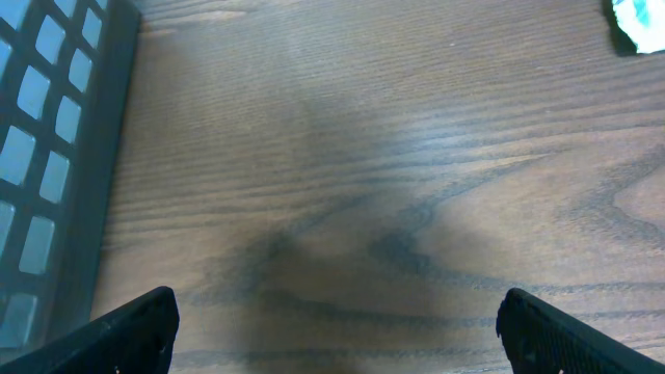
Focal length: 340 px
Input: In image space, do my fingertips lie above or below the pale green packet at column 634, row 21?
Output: below
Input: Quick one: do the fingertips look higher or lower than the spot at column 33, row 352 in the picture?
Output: higher
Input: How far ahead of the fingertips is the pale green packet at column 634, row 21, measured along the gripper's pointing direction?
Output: about 17.5 cm
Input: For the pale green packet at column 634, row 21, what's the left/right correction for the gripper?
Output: 19.7 cm right
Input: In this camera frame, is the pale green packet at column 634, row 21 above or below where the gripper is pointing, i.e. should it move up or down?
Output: up
